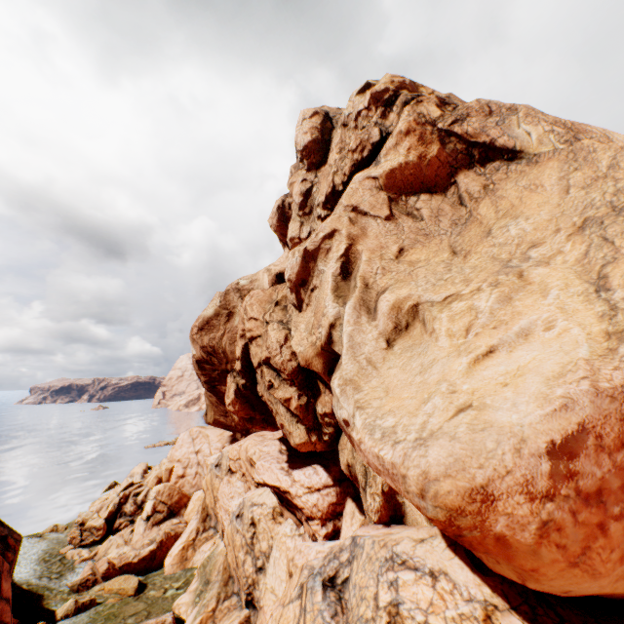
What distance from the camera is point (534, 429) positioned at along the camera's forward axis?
544 cm

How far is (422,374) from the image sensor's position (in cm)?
735

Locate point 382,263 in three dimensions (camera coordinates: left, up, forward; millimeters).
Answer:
(-2512, 1715, 11086)

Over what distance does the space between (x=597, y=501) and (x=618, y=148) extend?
39.8ft

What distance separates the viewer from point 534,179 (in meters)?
11.8

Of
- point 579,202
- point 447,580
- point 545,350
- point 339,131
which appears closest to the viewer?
point 545,350

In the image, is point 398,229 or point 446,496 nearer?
point 446,496

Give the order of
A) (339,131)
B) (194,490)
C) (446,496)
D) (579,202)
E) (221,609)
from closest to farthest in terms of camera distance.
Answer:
(446,496), (579,202), (339,131), (221,609), (194,490)

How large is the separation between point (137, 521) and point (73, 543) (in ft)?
22.0

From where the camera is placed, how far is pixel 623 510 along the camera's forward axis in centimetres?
534

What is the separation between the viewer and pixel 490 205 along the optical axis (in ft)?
40.5

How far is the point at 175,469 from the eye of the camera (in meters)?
38.7

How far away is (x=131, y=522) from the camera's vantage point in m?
35.2

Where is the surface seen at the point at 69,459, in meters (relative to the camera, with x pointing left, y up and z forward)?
(53.05, -32.34, 68.31)

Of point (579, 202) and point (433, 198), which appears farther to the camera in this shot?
point (433, 198)

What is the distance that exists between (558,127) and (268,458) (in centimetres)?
2315

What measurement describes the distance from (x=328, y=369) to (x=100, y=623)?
25.8m

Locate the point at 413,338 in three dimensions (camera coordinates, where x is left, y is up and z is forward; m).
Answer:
(-2.84, -0.75, 8.70)

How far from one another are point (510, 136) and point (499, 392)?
13.6 metres

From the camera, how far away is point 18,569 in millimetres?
27969

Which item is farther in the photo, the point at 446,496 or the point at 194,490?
the point at 194,490

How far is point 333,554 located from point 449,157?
1608cm

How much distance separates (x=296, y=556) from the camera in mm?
11680
